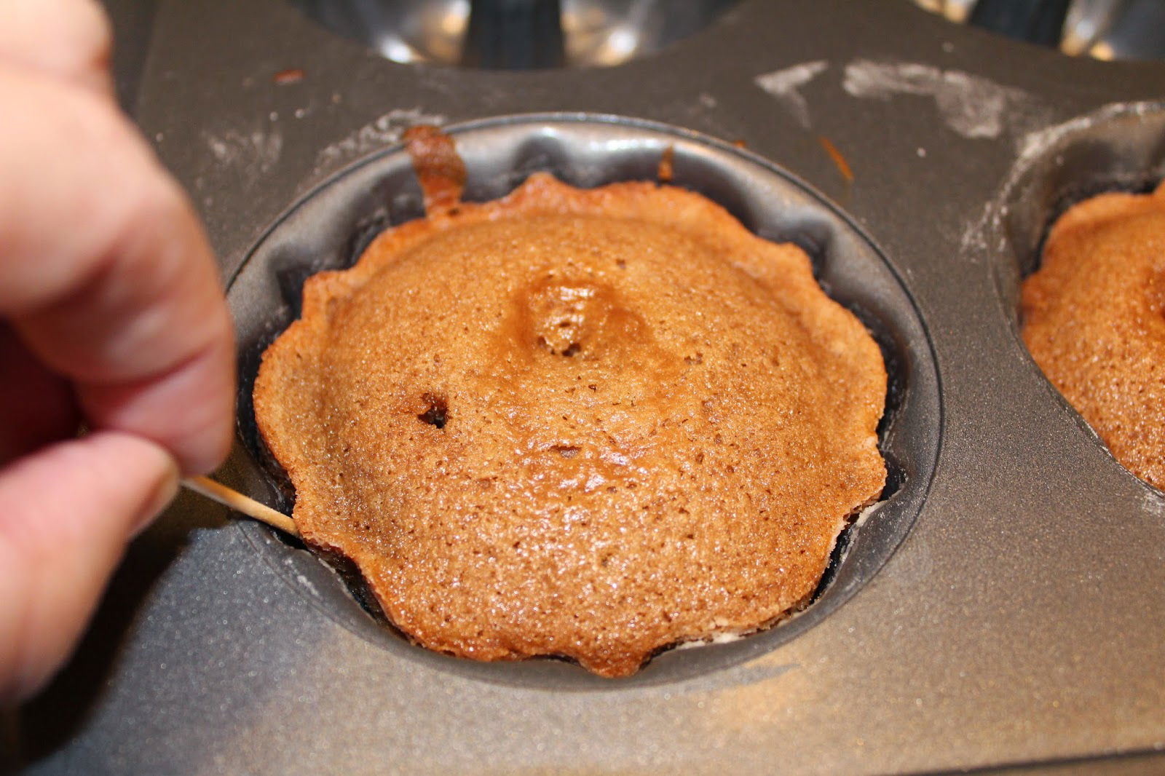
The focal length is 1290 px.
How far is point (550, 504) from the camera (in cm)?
17.8
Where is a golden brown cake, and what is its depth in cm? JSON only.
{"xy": [576, 426], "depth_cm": 18.2}
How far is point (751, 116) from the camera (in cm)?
23.0
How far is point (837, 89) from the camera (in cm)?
23.7
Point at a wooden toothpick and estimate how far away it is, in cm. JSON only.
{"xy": [242, 504], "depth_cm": 17.1}
